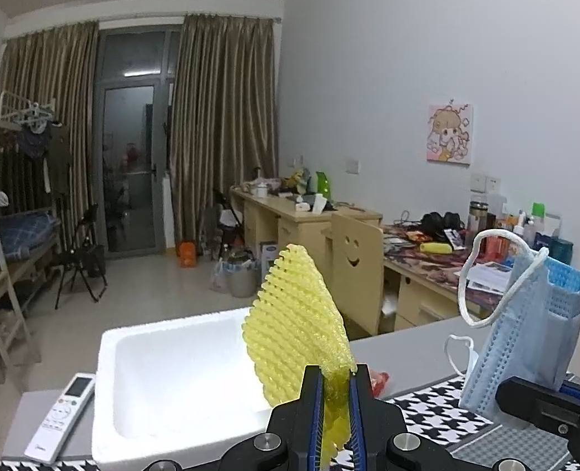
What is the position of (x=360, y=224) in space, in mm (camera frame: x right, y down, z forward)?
(255, -43, 1239)

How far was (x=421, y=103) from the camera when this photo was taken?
169.0 cm

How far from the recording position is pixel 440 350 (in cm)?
55.9

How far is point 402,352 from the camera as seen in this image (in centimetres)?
55.6

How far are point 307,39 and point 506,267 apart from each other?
9.573 ft

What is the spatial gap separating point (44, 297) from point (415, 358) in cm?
320.4

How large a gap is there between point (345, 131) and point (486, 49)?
132.1 centimetres

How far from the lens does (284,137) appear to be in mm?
3634

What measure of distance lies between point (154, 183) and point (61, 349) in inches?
88.61

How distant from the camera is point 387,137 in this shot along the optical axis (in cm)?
200.2

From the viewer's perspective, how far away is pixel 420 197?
69.53 inches

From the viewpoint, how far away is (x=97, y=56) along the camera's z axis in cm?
299.7

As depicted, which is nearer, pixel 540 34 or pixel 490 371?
pixel 490 371

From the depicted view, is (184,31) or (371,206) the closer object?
(371,206)

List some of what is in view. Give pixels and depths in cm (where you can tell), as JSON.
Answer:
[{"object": "yellow foam net", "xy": [296, 325]}, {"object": "white foam box", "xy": [177, 389], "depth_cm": 32.9}]

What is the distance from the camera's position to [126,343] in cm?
29.8

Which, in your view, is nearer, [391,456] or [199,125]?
[391,456]

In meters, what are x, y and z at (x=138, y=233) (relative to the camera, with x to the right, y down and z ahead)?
(-1.748, -0.067, 3.694)
